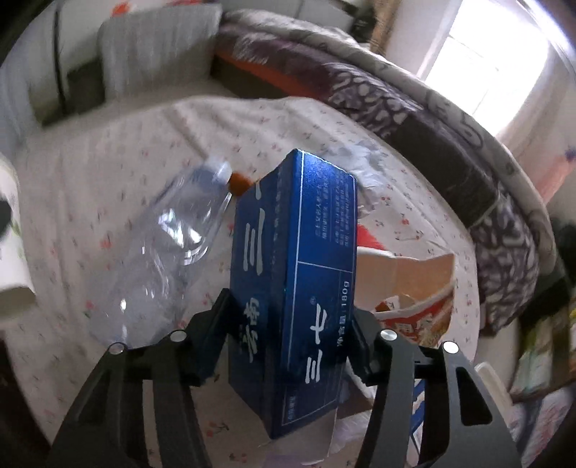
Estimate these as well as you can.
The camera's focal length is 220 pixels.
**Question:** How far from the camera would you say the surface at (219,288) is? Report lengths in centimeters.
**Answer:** Around 17.2 centimeters.

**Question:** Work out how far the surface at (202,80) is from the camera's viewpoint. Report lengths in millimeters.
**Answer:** Around 1011 millimeters.

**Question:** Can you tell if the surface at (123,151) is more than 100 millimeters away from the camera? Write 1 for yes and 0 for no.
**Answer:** 1

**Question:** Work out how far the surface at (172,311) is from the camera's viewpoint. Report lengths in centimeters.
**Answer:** Around 15.1 centimeters.

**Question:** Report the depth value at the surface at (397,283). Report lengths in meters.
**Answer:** Around 0.146 meters.

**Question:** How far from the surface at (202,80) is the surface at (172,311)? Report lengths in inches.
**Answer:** Around 54.2 inches.

